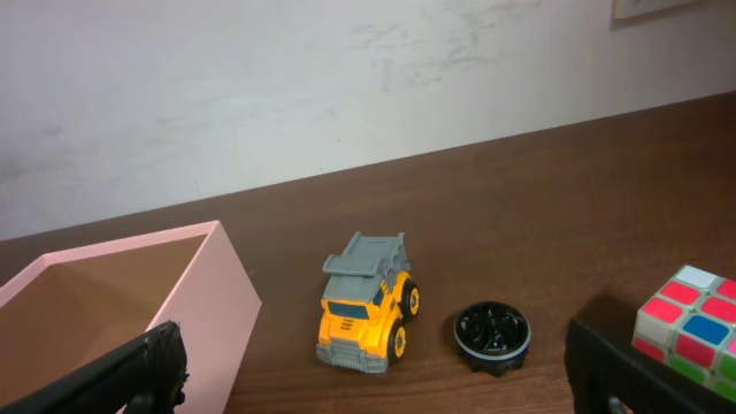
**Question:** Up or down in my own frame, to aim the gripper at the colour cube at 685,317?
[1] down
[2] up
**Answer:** [1]

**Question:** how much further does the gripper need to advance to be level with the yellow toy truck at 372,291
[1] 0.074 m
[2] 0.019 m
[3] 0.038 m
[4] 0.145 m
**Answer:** [4]

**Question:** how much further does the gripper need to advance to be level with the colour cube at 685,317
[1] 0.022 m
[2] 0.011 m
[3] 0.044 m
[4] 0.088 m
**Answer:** [4]

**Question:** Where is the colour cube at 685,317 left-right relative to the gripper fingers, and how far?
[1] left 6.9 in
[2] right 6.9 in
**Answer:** [2]

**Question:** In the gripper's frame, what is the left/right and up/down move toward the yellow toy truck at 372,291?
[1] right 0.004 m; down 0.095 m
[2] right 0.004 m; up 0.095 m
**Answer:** [1]

